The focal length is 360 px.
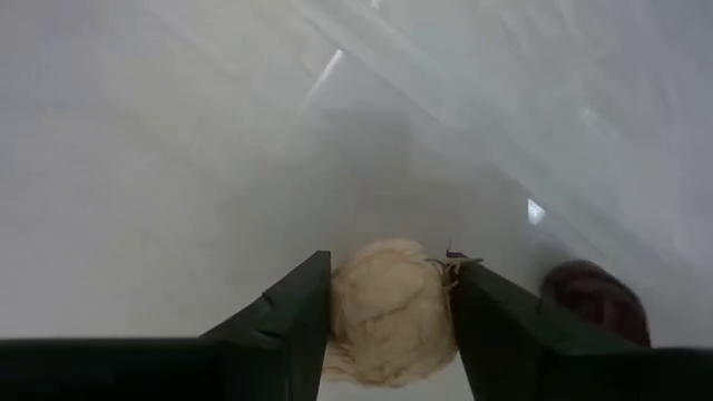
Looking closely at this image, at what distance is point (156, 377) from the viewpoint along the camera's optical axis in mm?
35

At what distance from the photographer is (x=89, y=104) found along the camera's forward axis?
0.12 metres

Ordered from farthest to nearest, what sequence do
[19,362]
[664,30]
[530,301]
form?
[664,30], [530,301], [19,362]

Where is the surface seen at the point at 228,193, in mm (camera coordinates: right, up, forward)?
(-43, 3, 123)

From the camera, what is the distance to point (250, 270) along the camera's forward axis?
127 mm

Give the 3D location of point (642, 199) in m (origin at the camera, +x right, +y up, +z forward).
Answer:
(0.098, 0.001, 0.123)

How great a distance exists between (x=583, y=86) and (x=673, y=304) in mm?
86

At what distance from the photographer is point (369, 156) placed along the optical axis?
12.1cm

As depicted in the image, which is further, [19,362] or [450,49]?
[450,49]

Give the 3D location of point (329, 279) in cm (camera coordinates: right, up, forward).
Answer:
(-0.7, -1.9, 9.1)

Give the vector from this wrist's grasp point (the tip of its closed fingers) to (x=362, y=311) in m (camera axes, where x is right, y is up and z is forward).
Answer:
(-0.009, -0.009, -0.019)

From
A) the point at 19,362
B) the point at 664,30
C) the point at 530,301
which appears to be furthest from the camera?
the point at 664,30

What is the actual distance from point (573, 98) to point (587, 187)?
31 millimetres

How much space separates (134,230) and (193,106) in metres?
0.05

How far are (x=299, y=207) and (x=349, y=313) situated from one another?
1.79 inches

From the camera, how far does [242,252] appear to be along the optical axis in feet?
0.41

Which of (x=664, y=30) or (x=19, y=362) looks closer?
(x=19, y=362)

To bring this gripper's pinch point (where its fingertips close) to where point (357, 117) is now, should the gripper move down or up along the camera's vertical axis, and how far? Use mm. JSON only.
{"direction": "up", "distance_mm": 47}

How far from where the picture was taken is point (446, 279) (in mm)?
97

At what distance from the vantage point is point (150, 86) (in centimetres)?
11.7

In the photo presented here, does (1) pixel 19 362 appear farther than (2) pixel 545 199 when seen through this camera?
No

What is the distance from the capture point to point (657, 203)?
0.405ft

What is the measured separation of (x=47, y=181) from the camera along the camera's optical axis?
12.2 cm

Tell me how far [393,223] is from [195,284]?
0.241 ft

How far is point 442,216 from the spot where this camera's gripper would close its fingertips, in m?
0.03

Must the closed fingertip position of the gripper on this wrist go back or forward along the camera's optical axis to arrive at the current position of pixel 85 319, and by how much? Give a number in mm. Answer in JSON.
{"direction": "forward", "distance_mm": 20}
